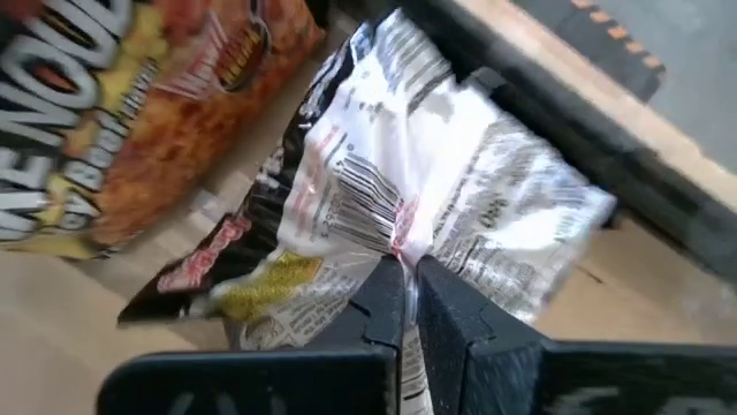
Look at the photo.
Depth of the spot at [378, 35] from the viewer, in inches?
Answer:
Around 4.8 inches.
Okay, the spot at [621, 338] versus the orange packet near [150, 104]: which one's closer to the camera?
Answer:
The orange packet near [150, 104].
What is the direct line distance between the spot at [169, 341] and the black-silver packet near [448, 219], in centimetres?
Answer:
Around 12.4 centimetres.
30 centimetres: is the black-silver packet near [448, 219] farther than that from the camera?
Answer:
Nope.
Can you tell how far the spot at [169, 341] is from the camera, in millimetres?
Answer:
Around 152 millimetres.
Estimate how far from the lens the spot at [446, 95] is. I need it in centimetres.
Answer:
Around 12.0 centimetres.
